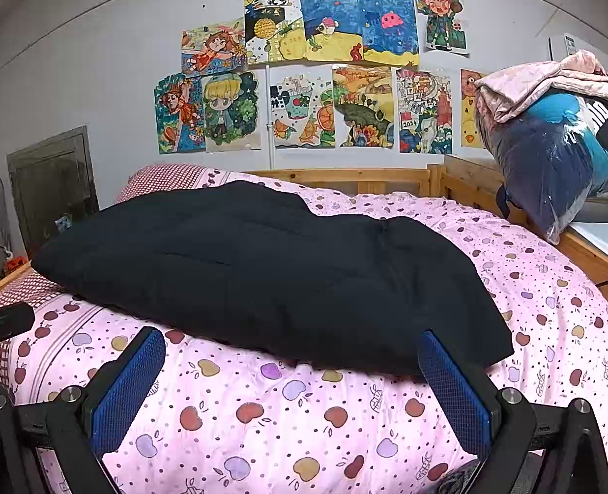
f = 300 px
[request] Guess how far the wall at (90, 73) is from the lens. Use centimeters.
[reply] 111.7
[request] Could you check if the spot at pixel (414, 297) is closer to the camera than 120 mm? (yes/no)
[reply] no
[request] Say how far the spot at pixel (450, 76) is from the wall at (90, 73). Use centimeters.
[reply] 178.1
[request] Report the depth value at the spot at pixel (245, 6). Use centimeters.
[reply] 99.9
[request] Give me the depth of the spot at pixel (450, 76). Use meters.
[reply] 1.069
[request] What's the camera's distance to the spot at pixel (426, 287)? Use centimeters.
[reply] 27.7
